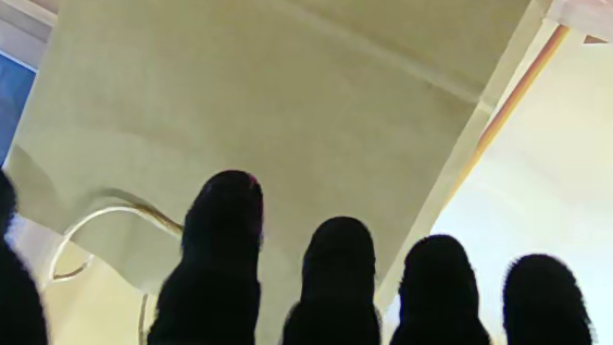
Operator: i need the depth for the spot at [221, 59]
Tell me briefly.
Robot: It's about 27.5 centimetres away.
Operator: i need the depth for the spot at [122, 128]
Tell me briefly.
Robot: It's about 29.2 centimetres away.
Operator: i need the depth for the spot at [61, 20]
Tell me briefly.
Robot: It's about 30.6 centimetres away.
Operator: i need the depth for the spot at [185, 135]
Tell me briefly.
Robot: It's about 28.0 centimetres away.
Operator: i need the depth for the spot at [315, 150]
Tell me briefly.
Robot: It's about 25.9 centimetres away.
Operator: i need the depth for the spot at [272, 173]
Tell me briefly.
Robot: It's about 26.5 centimetres away.
